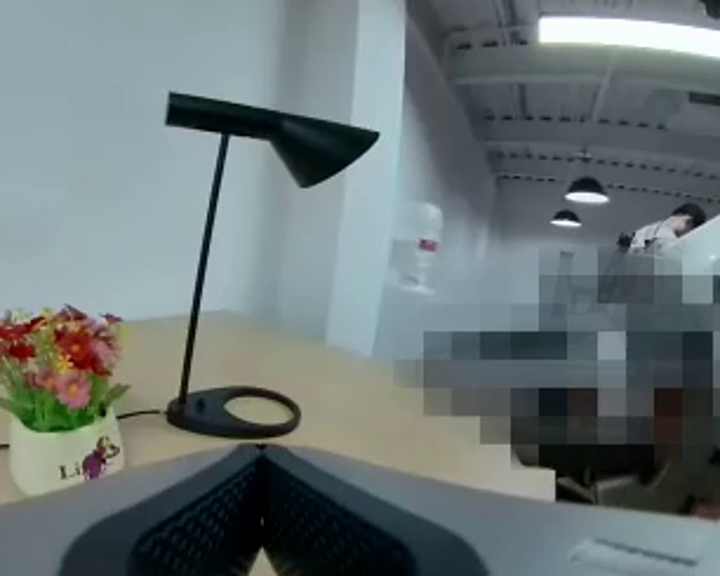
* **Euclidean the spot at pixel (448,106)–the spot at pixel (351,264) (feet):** 8.2
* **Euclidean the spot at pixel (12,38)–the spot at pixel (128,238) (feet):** 1.9
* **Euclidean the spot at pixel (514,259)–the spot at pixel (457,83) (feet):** 8.1
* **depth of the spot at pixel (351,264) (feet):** 4.7
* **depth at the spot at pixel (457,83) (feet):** 10.2
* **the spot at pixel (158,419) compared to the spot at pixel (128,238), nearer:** spot at pixel (158,419)
